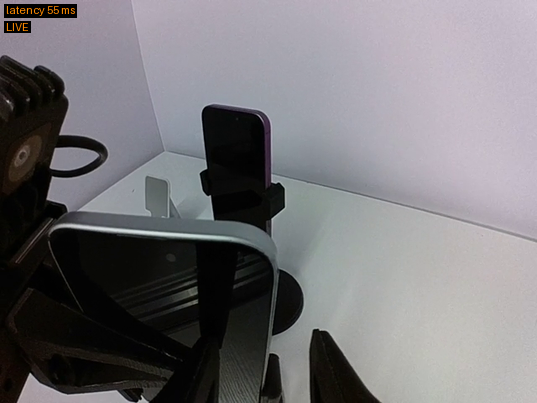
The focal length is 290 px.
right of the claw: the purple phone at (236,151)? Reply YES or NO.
NO

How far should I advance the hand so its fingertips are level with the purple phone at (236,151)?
17.3 centimetres

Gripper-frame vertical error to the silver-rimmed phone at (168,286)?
up: 2.8 centimetres

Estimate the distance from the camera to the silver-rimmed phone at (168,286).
8.3 centimetres

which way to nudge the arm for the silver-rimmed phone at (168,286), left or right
left

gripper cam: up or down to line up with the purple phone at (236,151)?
up

